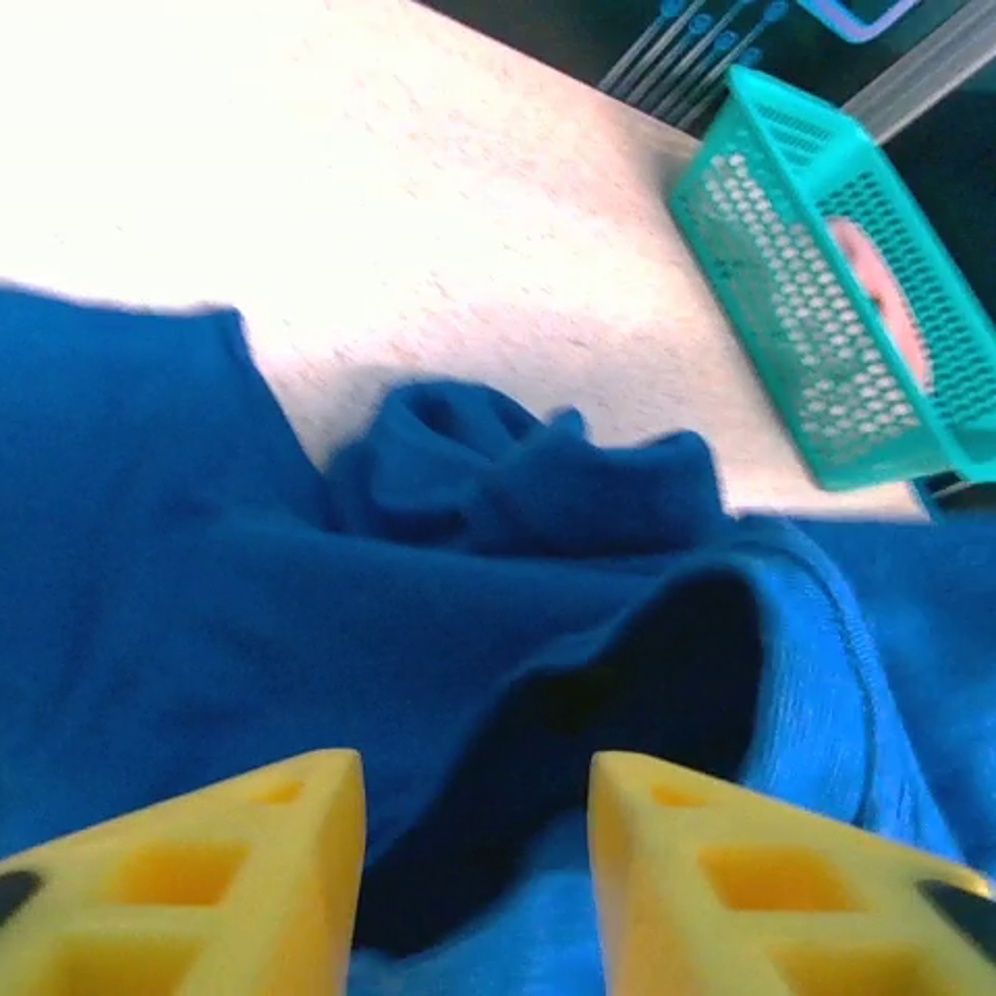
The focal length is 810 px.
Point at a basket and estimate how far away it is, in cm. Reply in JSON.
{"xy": [785, 164], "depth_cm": 56.1}
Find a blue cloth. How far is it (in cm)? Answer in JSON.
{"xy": [94, 596], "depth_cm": 26.0}
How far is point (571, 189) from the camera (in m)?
0.58
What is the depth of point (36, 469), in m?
0.27
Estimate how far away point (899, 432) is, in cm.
54.5
